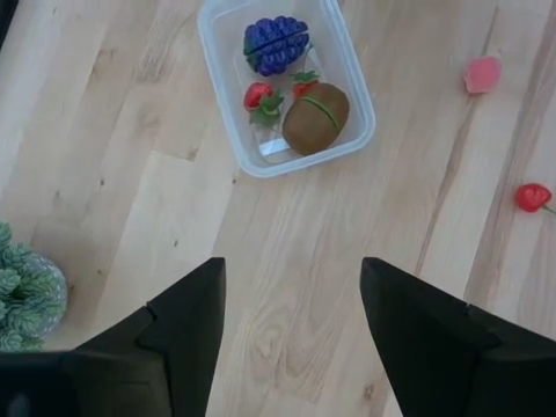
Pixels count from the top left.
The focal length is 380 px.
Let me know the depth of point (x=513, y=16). 369 millimetres
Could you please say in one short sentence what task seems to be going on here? The gripper seems to be sorting toy food into or out of a plastic container.
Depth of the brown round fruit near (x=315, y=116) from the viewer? 321 millimetres
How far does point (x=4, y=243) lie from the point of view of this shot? 288 millimetres
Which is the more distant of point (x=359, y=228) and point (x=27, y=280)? point (x=359, y=228)
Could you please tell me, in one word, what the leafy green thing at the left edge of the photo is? Plant
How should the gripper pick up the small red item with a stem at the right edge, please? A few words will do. Gently, with a light pinch
